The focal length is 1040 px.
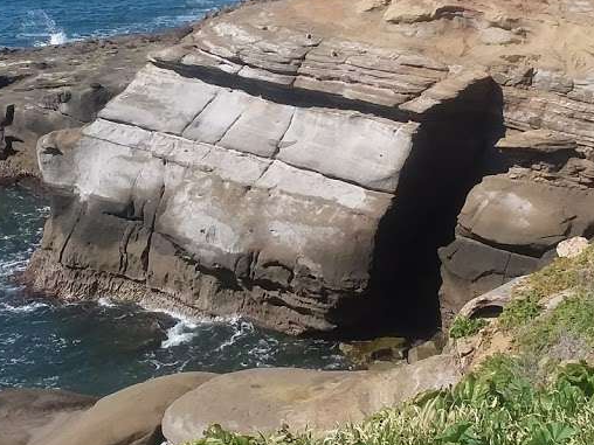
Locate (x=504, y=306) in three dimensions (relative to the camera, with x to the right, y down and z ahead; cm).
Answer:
(337, 136, 1724)

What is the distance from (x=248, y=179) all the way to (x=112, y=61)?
15.4 metres

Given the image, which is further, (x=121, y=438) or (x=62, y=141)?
(x=62, y=141)

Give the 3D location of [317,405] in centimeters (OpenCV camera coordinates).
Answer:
(26, 237, 1370)

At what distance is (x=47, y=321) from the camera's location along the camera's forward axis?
86.8 ft

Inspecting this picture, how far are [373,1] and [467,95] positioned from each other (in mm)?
4793

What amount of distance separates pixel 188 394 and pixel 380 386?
3.04 metres

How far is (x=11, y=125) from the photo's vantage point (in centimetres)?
3549

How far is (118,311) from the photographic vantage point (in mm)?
26926

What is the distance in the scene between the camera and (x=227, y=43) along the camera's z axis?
27.4 meters

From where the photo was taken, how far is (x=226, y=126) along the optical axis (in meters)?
27.1

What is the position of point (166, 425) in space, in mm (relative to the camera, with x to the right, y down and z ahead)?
(-1814, 2812, 14584)

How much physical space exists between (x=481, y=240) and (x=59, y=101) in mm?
16748

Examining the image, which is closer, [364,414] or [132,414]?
[364,414]

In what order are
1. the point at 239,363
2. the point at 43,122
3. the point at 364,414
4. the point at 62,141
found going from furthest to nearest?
the point at 43,122, the point at 62,141, the point at 239,363, the point at 364,414

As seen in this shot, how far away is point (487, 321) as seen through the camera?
17.0 m

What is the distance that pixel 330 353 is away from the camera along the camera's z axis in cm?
2463

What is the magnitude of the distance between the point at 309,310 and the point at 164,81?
801 cm

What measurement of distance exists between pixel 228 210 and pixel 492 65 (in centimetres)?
752

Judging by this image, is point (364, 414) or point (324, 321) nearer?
point (364, 414)

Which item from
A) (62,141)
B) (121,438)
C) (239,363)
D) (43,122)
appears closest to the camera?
(121,438)

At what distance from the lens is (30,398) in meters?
20.7

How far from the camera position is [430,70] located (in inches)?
1007
